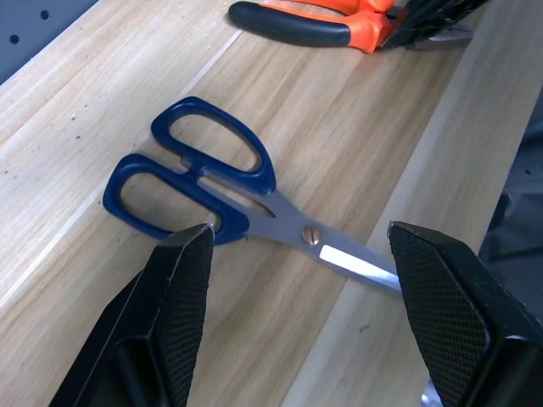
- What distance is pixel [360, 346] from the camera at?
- Its depth is about 15.9 centimetres.
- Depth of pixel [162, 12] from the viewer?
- The depth is 23.6 centimetres.
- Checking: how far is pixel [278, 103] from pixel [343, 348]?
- My estimate is 14.5 centimetres.
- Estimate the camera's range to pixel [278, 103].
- The camera is 20.9 centimetres from pixel [278, 103].
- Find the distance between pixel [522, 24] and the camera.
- 23.8 centimetres or so.
